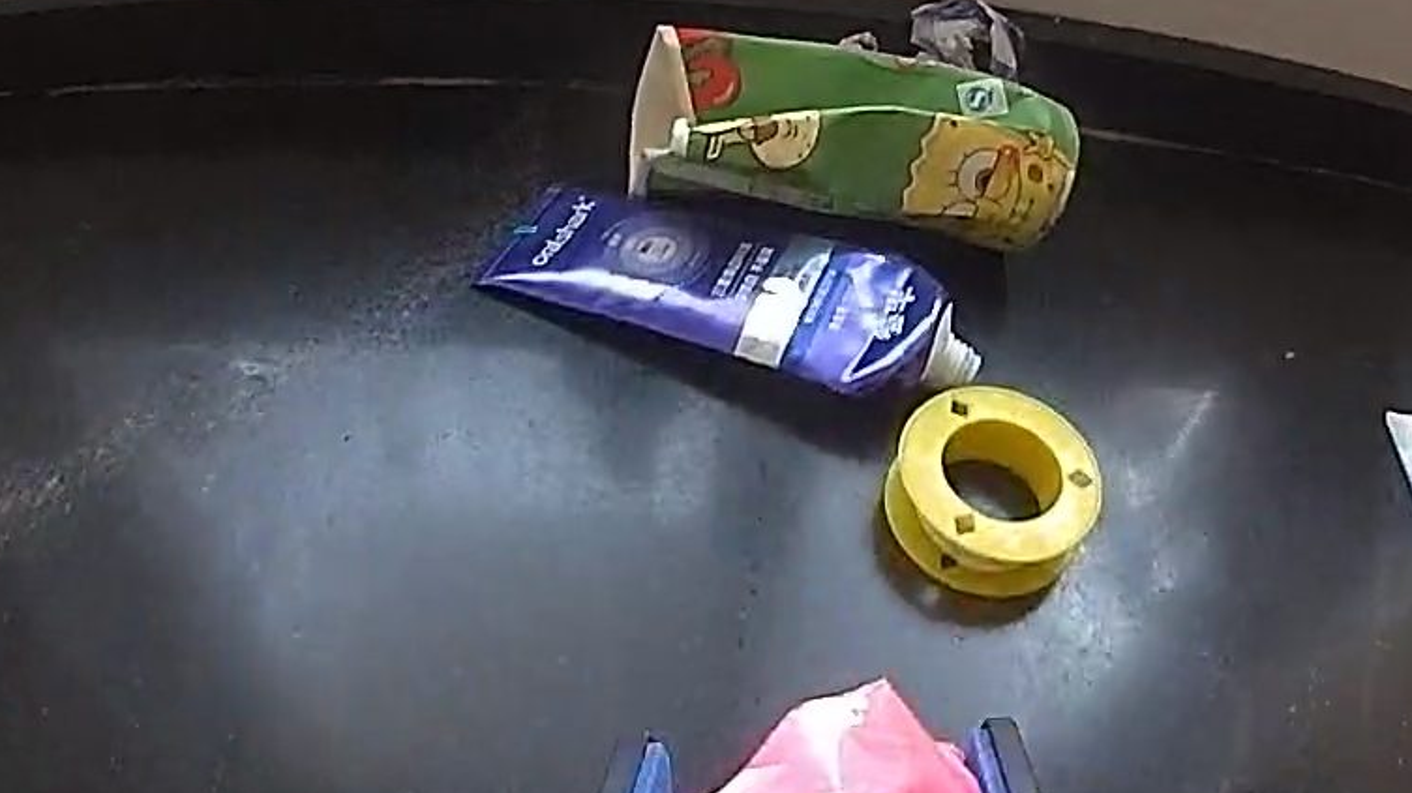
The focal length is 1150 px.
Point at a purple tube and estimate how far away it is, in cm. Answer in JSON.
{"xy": [745, 310], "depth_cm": 32.3}
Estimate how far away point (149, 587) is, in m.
0.259
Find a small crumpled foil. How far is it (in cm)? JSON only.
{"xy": [970, 32], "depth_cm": 37.3}
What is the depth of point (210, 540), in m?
0.270
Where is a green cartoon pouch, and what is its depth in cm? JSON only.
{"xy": [876, 141], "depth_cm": 32.8}
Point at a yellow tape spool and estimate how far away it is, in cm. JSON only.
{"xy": [989, 497], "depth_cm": 31.5}
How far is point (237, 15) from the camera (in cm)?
35.9
